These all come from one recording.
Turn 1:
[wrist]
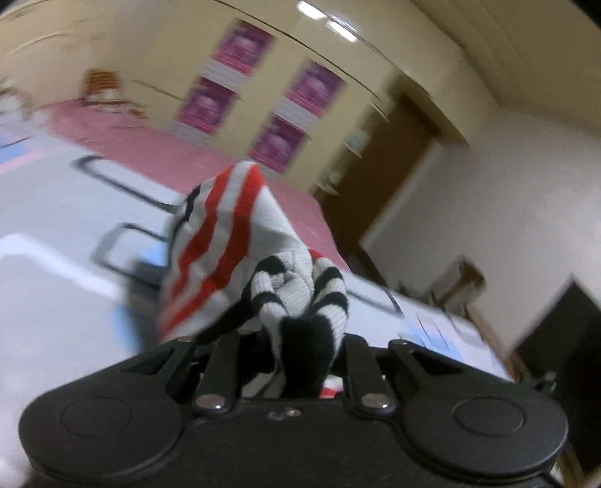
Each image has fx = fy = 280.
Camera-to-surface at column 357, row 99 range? 7.6 ft.
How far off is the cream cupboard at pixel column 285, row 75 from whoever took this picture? 6.9 ft.
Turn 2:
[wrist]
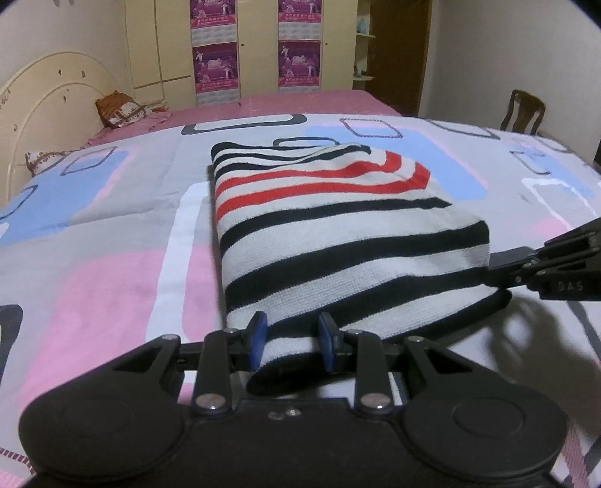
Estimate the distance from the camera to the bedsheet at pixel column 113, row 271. 0.7 ft.
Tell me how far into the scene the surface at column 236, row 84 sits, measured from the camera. 7.1 ft.
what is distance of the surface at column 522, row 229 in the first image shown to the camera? 6.1 ft.
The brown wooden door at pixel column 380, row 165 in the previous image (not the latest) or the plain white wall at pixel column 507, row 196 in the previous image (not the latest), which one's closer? The plain white wall.
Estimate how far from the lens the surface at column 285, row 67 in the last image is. 7.1 ft.
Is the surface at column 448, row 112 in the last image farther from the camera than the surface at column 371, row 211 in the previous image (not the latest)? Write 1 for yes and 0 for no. 0
